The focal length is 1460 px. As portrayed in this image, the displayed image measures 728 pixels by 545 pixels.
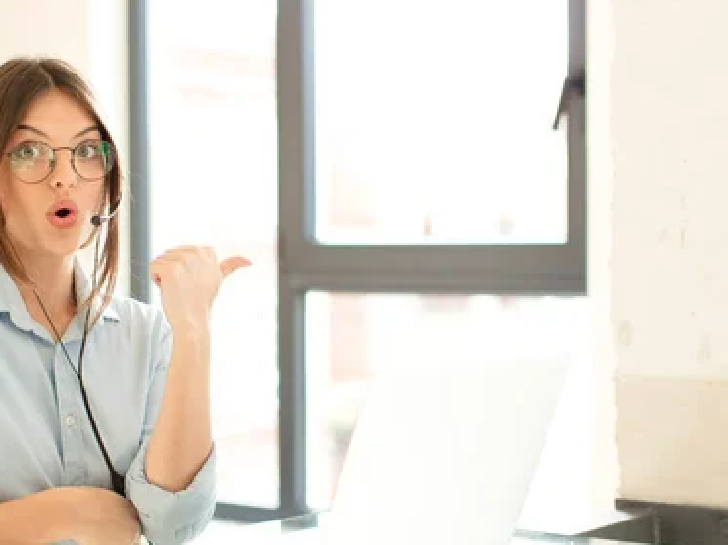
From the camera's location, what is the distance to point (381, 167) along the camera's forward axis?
341 cm

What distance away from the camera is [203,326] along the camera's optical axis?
189cm

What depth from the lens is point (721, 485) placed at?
7.73 ft

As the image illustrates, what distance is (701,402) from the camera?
2.38m

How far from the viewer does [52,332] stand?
6.72 ft

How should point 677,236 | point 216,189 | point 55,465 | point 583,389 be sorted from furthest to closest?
point 216,189 > point 583,389 > point 677,236 > point 55,465

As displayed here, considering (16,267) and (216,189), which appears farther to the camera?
(216,189)

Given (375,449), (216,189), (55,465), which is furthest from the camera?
(216,189)

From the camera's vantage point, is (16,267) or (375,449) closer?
(375,449)

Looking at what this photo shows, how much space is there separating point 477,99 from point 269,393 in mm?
941

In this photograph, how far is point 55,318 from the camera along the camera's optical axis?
6.85 ft

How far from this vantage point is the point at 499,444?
149 cm

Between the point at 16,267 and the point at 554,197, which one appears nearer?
the point at 16,267

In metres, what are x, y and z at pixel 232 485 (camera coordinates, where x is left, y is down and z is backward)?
(0.34, 0.54, -3.72)

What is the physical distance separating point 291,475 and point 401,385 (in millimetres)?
2233

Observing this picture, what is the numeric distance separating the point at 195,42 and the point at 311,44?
42 cm

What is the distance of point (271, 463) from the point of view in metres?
3.69

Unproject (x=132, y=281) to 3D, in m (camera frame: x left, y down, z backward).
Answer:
(0.59, 0.02, -3.70)

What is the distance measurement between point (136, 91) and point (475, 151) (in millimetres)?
971

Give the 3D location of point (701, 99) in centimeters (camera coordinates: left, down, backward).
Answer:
(-54, -28, -236)

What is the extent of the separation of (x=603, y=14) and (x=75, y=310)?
1.25 m

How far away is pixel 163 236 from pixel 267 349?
0.42 metres

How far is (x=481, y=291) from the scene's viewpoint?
318 cm
